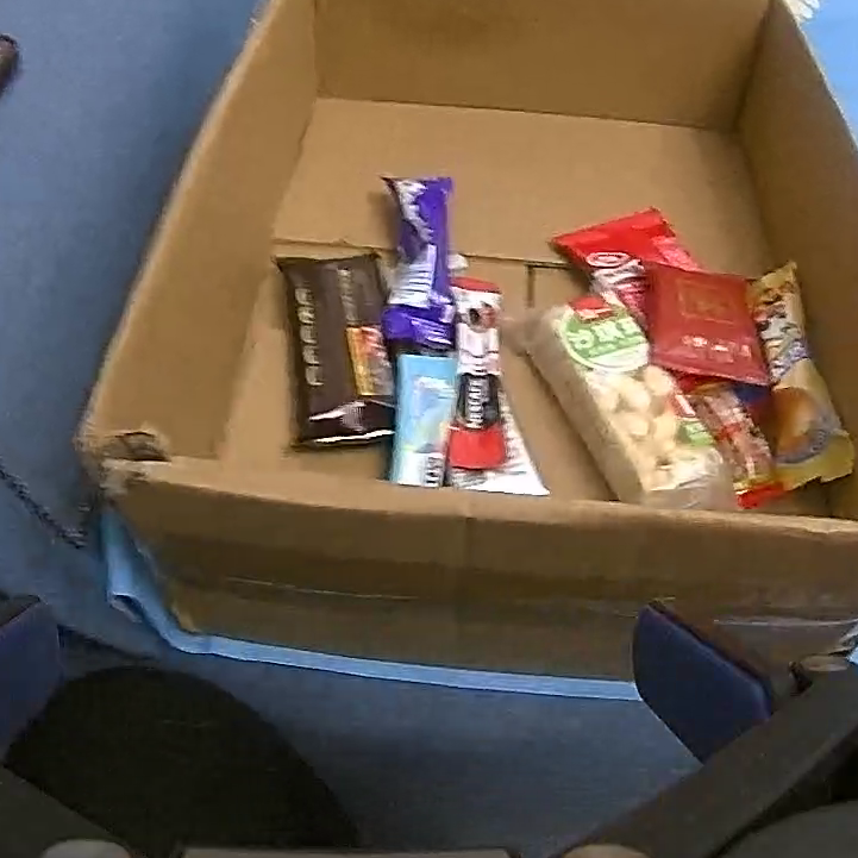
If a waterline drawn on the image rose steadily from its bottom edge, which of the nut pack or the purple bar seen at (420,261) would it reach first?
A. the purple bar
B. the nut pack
B
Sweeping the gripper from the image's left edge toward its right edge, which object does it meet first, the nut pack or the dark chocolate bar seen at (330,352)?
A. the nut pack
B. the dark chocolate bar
B
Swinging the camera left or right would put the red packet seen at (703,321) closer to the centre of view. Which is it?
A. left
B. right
B
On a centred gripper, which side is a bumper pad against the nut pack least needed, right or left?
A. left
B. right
A
